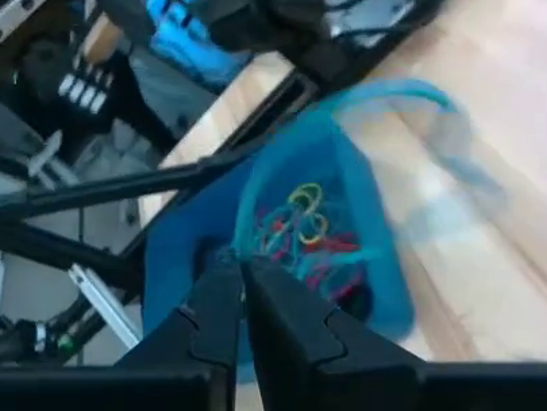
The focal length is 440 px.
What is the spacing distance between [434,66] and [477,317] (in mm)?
212

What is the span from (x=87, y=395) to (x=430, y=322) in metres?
0.316

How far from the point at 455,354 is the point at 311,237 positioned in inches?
5.86

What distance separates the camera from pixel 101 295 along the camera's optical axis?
1.679ft

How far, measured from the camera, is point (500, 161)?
1.074ft

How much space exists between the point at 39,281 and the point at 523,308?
361.3cm

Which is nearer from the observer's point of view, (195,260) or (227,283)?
(227,283)

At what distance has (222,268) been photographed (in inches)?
3.74

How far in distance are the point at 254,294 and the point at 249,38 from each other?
33.4 cm

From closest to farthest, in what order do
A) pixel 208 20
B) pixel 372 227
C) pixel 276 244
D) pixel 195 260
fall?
pixel 372 227 < pixel 208 20 < pixel 276 244 < pixel 195 260

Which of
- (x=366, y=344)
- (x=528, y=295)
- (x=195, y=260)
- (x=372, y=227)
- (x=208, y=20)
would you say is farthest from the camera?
(x=195, y=260)

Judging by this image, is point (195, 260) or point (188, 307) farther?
point (195, 260)

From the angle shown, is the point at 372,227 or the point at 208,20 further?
the point at 208,20

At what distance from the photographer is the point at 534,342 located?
0.275m

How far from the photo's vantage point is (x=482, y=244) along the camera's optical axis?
0.314 meters

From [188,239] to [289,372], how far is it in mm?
442

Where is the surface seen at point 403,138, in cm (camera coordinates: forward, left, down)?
(39.0, -10.7, -5.7)

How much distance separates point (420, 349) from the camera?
0.314m

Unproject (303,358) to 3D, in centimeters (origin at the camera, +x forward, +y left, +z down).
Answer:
(6.5, -0.4, 2.2)

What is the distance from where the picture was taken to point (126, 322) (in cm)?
51.1

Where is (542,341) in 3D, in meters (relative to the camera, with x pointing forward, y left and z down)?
(0.273, -0.151, 0.077)

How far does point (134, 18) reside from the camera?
155 mm

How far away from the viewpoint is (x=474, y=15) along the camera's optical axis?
15.28 inches
